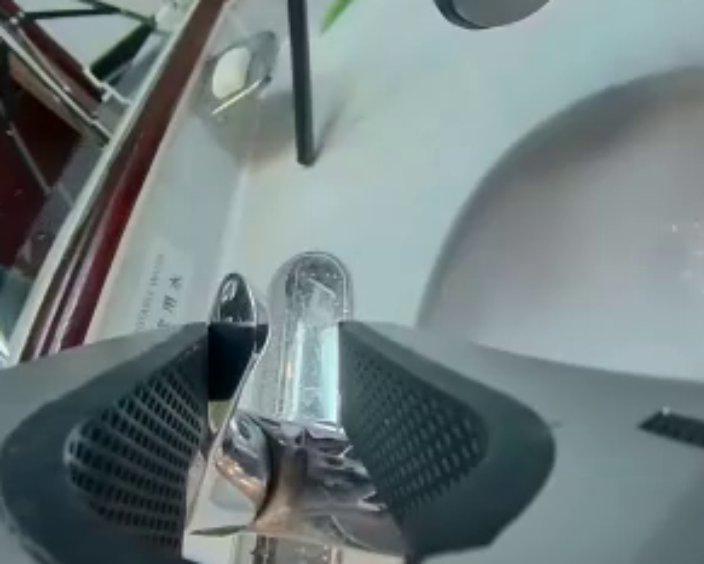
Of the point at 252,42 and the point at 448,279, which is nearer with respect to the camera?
the point at 448,279

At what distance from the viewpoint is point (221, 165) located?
0.310m

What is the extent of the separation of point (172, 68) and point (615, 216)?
354 millimetres

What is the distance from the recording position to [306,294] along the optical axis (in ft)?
0.847

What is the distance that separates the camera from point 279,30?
37.5 cm

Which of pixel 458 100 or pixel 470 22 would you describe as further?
pixel 458 100

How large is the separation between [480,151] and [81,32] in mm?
920

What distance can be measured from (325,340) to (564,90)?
0.237 m

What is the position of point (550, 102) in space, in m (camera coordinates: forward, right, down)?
(0.229, 0.147, -0.115)

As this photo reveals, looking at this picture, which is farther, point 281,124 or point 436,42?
point 281,124

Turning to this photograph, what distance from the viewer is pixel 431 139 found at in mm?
263

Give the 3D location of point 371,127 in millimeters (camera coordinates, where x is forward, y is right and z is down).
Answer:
(294, 20, -129)

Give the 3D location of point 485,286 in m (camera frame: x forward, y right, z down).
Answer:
(0.217, 0.076, 0.005)

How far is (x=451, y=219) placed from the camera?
0.238 metres

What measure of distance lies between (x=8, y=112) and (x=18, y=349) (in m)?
0.605

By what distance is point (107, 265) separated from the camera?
0.661ft

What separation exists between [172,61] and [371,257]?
0.812ft

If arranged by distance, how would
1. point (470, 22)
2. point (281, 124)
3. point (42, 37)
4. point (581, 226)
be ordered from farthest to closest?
point (42, 37)
point (281, 124)
point (581, 226)
point (470, 22)

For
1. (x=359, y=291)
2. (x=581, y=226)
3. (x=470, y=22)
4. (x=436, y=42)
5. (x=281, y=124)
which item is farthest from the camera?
(x=281, y=124)

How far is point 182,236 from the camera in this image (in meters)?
0.265

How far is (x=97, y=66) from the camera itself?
2.155ft

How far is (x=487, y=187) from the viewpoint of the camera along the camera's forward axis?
234 mm

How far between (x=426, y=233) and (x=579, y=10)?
237 mm
